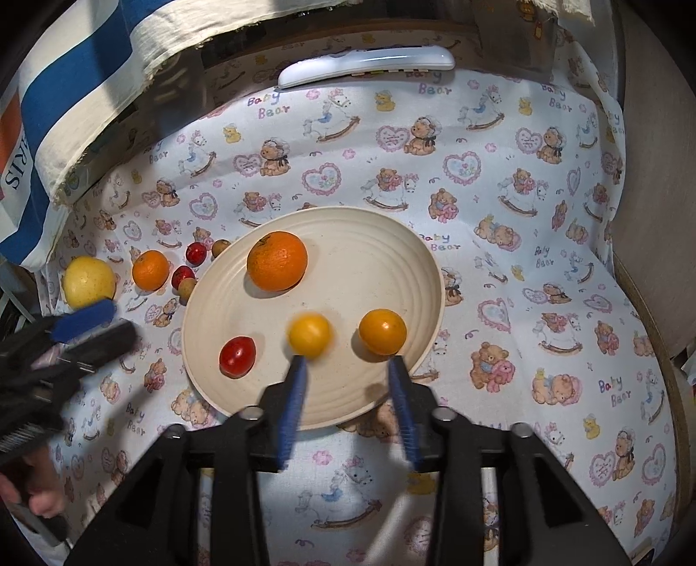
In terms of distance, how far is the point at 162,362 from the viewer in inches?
7.56

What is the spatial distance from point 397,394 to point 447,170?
0.208 meters

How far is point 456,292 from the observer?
7.49 inches

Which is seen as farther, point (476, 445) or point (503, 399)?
point (503, 399)

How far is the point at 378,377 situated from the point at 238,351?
9.1cm

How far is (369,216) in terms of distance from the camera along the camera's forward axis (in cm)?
22.8

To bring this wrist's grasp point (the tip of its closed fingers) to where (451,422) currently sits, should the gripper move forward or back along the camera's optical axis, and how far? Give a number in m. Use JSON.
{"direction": "back", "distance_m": 0.055}

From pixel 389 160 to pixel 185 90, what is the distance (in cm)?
21.9

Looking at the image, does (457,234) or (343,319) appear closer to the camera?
(343,319)

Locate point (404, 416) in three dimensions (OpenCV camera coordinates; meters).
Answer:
(0.019, 0.042, 0.083)

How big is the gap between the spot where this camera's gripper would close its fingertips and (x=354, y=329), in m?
0.052

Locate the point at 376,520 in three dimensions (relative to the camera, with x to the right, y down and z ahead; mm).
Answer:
(15, 121, 104)

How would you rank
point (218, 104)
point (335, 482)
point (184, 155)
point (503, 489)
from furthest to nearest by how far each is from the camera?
1. point (218, 104)
2. point (184, 155)
3. point (335, 482)
4. point (503, 489)

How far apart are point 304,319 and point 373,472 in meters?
0.099

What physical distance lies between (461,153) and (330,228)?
141mm

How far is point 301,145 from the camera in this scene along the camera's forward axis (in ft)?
0.665

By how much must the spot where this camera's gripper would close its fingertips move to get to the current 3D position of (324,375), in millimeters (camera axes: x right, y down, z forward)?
(-16, 15, 33)

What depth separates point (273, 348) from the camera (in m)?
0.180

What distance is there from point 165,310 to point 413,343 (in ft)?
0.803

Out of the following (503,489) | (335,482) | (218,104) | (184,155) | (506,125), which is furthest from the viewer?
(218,104)

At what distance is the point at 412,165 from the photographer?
217 millimetres

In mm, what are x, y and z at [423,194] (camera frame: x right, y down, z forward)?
(72, -95, 237)

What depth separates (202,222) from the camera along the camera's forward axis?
26.0 centimetres

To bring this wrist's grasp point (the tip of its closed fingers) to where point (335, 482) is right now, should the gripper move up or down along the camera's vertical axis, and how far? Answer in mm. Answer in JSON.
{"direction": "down", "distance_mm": 68}

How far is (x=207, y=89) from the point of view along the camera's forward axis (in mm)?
191

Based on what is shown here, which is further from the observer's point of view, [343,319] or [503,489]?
[343,319]

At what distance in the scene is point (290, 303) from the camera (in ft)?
0.665
